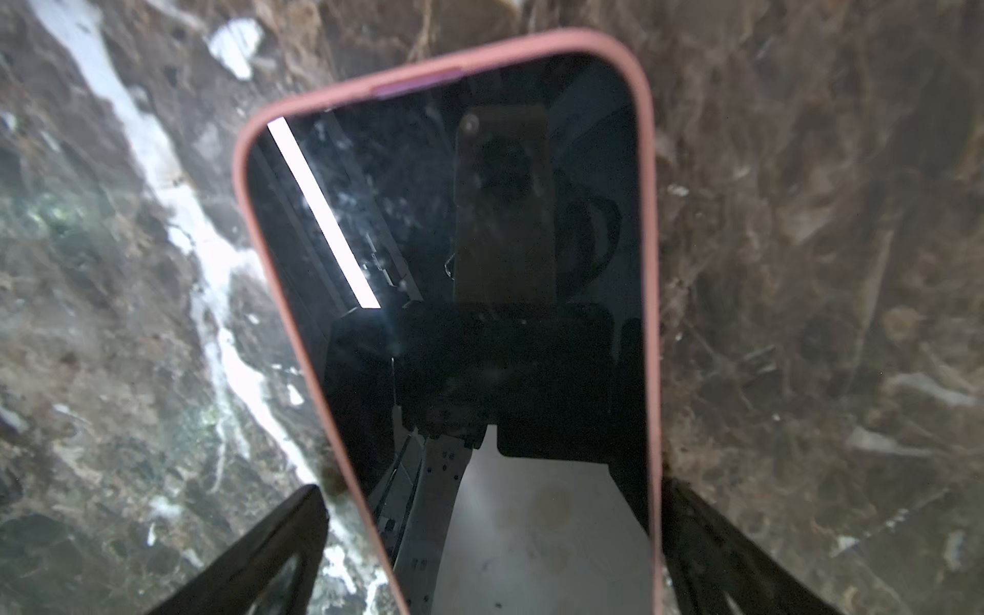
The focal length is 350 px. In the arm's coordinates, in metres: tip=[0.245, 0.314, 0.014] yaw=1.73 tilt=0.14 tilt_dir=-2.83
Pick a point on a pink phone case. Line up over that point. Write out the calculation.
Pink phone case: at (648, 214)
Spot straight below the gripper: (488, 496)
Gap right in the picture ≈ 0.033 m
Gap up in the picture ≈ 0.073 m
Picture right, in the arm's axes = (cos(yaw), sin(yaw)) = (cos(1.73), sin(1.73)) = (-0.159, 0.987)
Picture up, in the arm's axes = (-sin(yaw), cos(yaw)) = (-0.987, -0.159)
Move = gap right × picture right + gap up × picture up = 0.033 × (-0.159, 0.987) + 0.073 × (-0.987, -0.159) = (-0.077, 0.021) m
New position = tip + move = (0.245, 0.314) + (-0.077, 0.021) = (0.168, 0.335) m
Length of the move = √((-0.077)² + 0.021²) = 0.080 m
Already lined up (within 0.02 m)? 0.080 ≥ 0.02, so no
